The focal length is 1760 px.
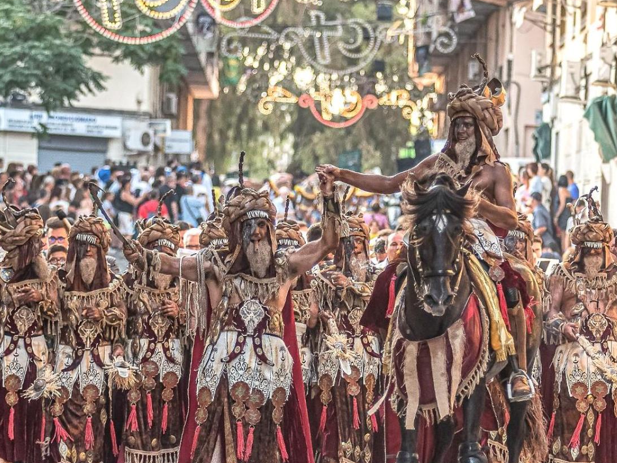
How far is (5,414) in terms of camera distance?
12.3 m

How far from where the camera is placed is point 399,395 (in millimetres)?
9731

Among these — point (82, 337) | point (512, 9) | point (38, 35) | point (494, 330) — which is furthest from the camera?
point (512, 9)

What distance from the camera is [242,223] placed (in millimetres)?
10016

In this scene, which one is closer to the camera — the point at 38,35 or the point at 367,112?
the point at 38,35

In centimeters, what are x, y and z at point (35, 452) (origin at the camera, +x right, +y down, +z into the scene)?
(-193, 156, 1237)

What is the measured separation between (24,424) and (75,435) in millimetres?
369

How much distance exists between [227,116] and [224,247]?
50.8 meters

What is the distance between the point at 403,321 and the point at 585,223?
3482 millimetres

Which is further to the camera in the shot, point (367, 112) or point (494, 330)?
point (367, 112)

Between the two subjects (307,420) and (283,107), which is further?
(283,107)

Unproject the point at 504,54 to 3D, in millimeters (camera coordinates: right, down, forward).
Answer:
(4682, -4220, 42132)

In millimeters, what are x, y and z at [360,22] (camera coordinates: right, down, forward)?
(990, -4007, 33738)

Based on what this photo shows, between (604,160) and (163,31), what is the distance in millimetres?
9726

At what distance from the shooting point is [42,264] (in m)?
12.3

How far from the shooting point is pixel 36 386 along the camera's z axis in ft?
40.5

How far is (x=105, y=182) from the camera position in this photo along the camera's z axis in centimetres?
3095

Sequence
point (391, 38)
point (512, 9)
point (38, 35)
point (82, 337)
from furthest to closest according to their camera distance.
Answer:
1. point (391, 38)
2. point (512, 9)
3. point (38, 35)
4. point (82, 337)

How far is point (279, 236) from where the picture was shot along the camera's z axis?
1260 cm

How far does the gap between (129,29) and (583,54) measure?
8.71 meters

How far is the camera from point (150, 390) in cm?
1260

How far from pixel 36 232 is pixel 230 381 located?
113 inches

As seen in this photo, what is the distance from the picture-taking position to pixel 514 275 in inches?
415
